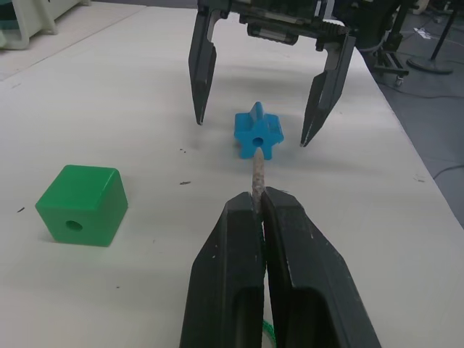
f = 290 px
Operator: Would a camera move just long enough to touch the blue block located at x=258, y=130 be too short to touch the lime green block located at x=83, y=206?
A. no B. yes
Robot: A
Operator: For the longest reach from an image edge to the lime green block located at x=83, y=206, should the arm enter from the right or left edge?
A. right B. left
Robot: A
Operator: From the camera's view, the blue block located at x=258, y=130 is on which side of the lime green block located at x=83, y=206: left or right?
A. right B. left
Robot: A
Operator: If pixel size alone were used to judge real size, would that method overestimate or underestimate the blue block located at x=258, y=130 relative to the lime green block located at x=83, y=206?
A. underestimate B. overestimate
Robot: A
